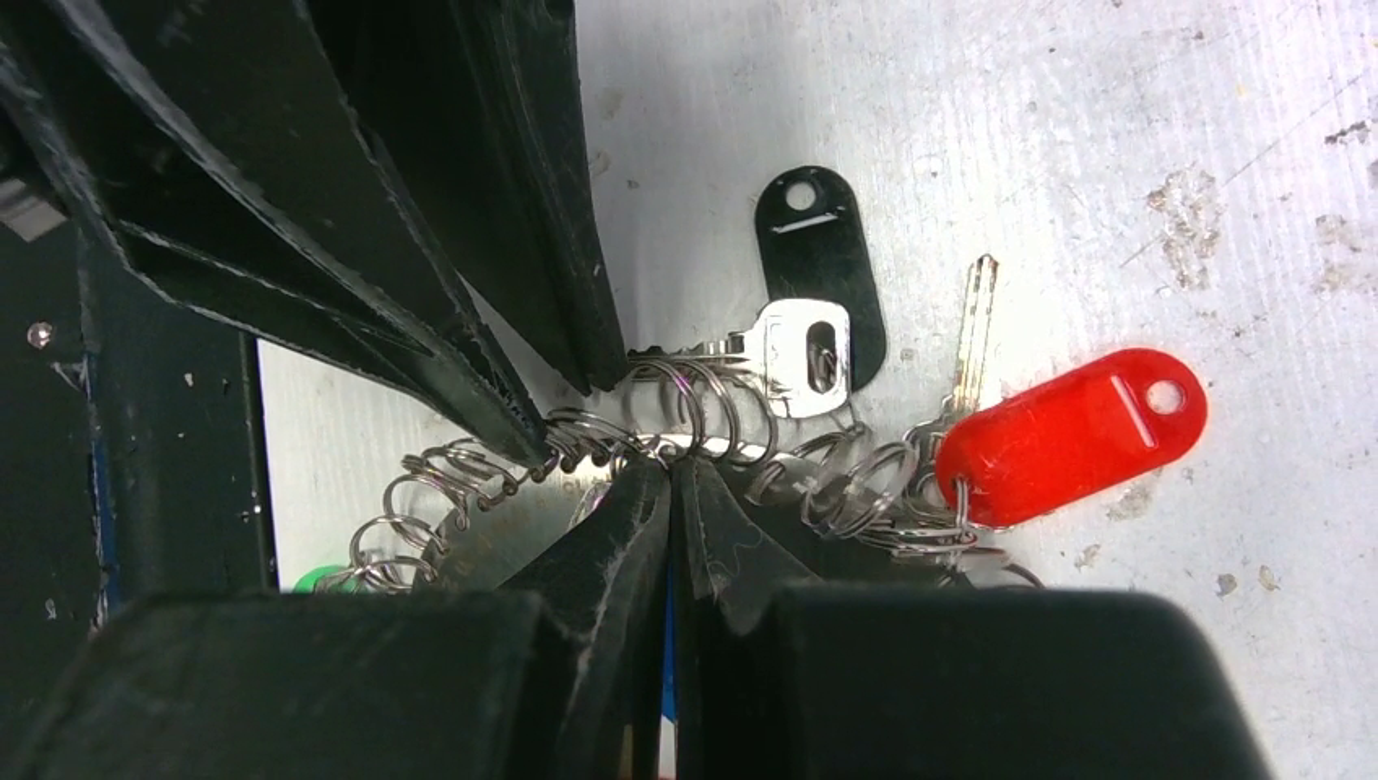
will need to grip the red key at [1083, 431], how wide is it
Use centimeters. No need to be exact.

2 centimeters.

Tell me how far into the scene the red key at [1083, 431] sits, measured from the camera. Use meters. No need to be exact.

0.13 meters.

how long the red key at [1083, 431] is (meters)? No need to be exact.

0.05 meters.

